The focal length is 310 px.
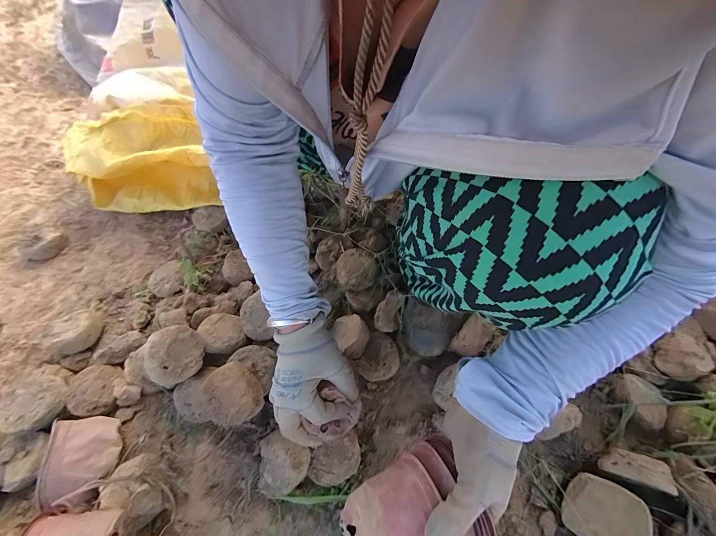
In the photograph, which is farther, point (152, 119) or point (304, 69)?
point (152, 119)

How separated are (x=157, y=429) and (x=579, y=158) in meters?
0.568

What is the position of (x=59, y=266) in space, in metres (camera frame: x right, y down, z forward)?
(-0.592, -0.002, 0.616)

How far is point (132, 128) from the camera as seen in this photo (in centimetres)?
58.1

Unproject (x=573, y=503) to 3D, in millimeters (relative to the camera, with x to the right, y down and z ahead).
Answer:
(253, 276, 363)

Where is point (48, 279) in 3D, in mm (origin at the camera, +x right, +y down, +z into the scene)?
(-600, 22, 602)

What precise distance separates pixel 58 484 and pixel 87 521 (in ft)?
0.265

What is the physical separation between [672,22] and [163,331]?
0.490 m

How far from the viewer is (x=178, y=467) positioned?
1.361 feet

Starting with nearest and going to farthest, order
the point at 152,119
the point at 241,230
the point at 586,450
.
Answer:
the point at 241,230 → the point at 586,450 → the point at 152,119

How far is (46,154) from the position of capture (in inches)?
33.74

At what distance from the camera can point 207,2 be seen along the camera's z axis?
5.84 inches

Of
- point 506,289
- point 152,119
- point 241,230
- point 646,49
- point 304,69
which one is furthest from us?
point 152,119

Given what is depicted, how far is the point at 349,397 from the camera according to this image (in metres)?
0.357

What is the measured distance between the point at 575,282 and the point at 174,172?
799mm

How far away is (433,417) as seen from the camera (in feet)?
1.452

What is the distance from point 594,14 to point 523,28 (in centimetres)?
2.4

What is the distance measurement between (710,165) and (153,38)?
3.245 ft

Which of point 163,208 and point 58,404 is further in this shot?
point 163,208

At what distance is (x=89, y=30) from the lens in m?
0.977

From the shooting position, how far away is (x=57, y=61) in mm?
1226

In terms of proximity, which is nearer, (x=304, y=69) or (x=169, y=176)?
(x=304, y=69)

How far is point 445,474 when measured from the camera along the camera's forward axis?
0.274 metres
